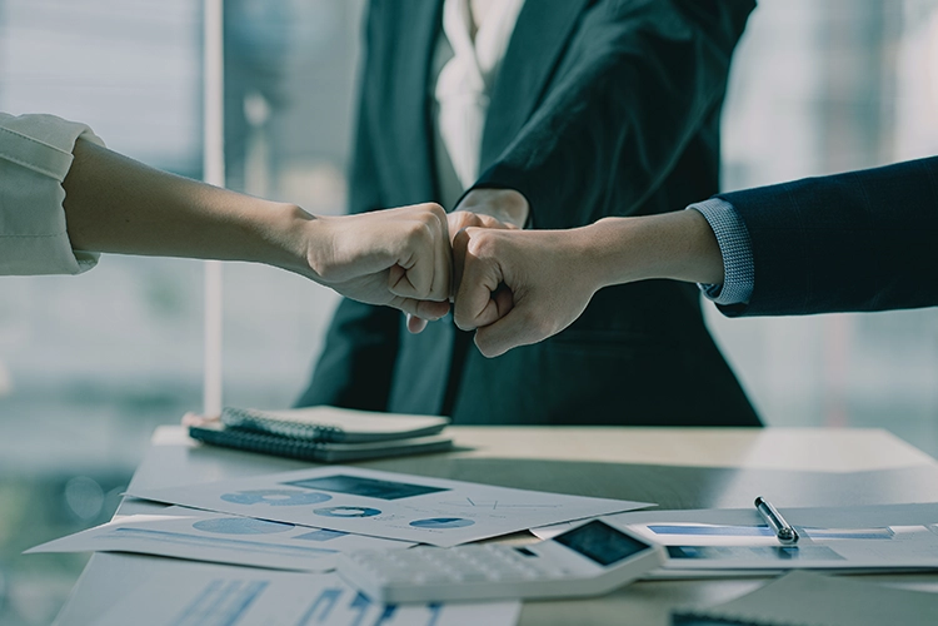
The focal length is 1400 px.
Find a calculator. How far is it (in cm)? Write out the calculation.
Location: (505, 569)
Opposite edges: (345, 579), (663, 556)
Apparent size = sqrt((663 - 345)^2 + (579 - 556)^2) = 319 px
Real size ≈ 16.3 cm
Depth = focal length * real size / apparent size = 1400 * 16.3 / 319 = 71.5 cm
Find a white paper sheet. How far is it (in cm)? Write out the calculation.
Location: (387, 505)
Opposite edges: (131, 493), (645, 505)
Apparent size = sqrt((645 - 131)^2 + (505 - 493)^2) = 514 px
Real size ≈ 32.9 cm
Depth = focal length * real size / apparent size = 1400 * 32.9 / 514 = 89.6 cm
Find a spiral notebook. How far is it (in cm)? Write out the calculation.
Location: (324, 432)
Opposite edges: (189, 430), (452, 440)
Apparent size = sqrt((452 - 189)^2 + (440 - 430)^2) = 263 px
Real size ≈ 21.0 cm
Depth = focal length * real size / apparent size = 1400 * 21.0 / 263 = 111.8 cm
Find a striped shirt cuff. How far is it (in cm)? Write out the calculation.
Location: (729, 252)
Opposite edges: (718, 198), (738, 303)
Apparent size = sqrt((738 - 718)^2 + (303 - 198)^2) = 107 px
Real size ≈ 7.4 cm
Depth = focal length * real size / apparent size = 1400 * 7.4 / 107 = 96.8 cm
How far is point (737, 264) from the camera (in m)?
0.964
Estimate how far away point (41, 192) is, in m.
0.891
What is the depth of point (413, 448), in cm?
113.0
